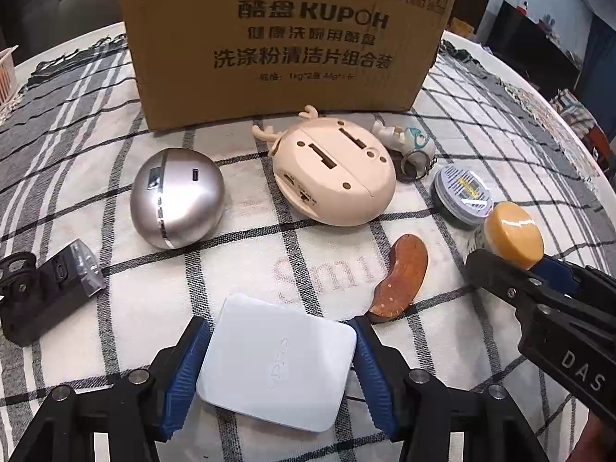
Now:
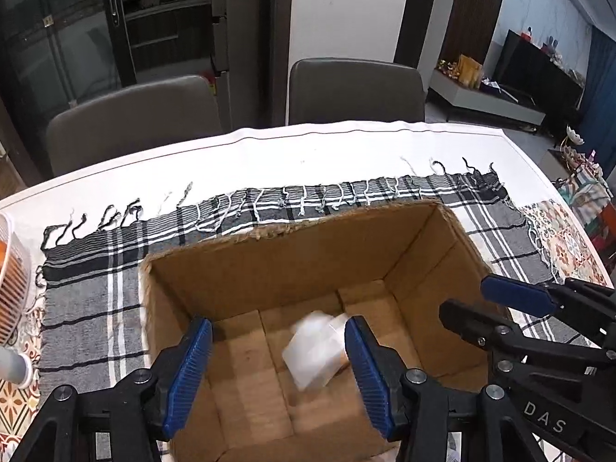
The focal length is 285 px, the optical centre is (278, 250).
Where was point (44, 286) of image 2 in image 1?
[25, 91]
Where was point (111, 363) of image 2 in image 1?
[66, 104]
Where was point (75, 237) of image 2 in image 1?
[65, 60]
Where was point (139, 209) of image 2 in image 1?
hidden
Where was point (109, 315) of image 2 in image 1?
[79, 80]
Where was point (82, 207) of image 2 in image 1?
[76, 47]
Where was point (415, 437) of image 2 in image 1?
on the gripper
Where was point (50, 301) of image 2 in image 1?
[27, 95]
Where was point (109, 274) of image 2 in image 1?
[89, 63]
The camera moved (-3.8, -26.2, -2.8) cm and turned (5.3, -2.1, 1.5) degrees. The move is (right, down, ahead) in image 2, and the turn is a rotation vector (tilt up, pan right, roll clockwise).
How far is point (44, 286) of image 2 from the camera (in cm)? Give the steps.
Match in image 1: (25, 91)
Lens distortion: too large to triangulate
Estimated depth ~ 31.1 cm
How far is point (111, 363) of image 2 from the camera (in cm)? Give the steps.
Match in image 1: (66, 104)
Lens distortion: too large to triangulate
Estimated depth ~ 26.6 cm
